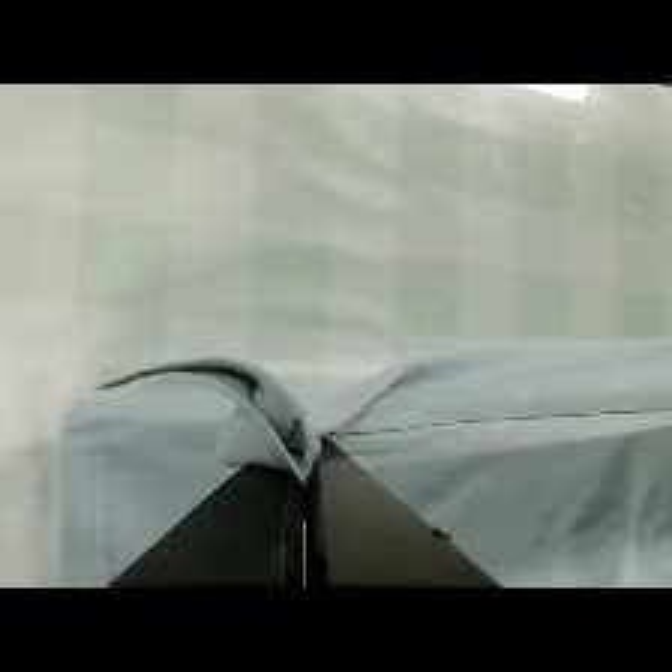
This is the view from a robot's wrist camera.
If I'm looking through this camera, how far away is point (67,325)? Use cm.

Roughly 30.0 cm.

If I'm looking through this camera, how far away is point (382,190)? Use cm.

Roughly 37.2 cm.

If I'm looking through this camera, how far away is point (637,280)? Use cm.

Roughly 44.5 cm.

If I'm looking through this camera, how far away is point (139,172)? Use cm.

Roughly 31.9 cm.

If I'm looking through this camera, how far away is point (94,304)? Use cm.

Roughly 30.6 cm.

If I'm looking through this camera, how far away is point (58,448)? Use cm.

Roughly 29.3 cm.

